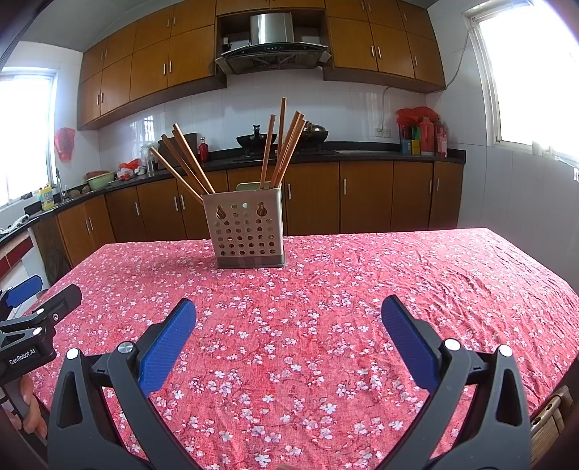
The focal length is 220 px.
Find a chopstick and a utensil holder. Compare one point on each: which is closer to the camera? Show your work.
Chopstick: pixel (180, 137), depth ≈ 28.5 cm
Utensil holder: pixel (244, 221), depth ≈ 36.9 cm
Comparison: 28.5 < 36.9
Closer: chopstick
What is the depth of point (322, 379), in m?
0.188
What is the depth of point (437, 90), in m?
1.475
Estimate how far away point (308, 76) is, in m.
1.671
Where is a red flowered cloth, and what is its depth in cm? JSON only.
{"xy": [290, 369], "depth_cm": 20.2}
